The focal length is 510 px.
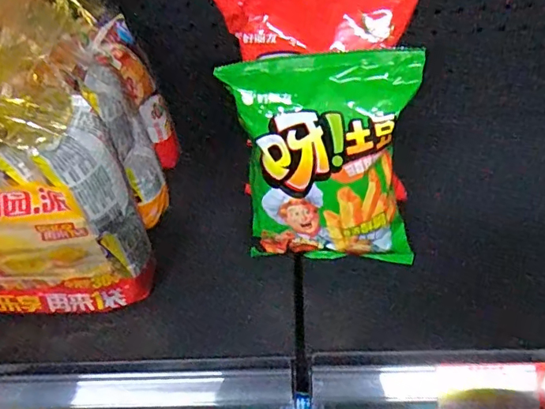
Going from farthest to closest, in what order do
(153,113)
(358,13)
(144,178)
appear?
(153,113) > (144,178) > (358,13)

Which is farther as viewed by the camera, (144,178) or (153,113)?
(153,113)

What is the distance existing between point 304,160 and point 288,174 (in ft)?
0.055

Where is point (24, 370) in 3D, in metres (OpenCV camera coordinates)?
(-0.207, 0.138, 0.424)

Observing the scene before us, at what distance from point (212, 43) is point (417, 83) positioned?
0.977 ft

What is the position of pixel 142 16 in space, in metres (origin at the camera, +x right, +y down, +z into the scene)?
(-0.136, -0.197, 0.534)

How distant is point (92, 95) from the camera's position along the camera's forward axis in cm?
42.7

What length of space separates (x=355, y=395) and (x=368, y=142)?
19.9 centimetres

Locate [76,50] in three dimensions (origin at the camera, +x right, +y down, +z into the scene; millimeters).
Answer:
(-185, -145, 479)

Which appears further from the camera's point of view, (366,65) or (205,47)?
(205,47)

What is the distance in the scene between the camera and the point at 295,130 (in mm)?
380

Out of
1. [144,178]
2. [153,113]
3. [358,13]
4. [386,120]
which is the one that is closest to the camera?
[386,120]

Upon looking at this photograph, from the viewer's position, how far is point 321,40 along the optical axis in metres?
0.423

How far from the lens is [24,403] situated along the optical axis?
432 mm

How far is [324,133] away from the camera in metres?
0.377

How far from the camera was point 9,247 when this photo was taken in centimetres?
39.4

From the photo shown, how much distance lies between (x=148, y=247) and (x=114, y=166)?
90mm

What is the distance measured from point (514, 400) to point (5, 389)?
409mm

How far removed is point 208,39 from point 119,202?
27.4 centimetres

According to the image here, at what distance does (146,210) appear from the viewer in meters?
0.504

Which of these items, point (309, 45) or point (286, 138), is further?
point (309, 45)

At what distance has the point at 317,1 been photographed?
42.0 centimetres

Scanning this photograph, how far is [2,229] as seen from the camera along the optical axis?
1.230 feet
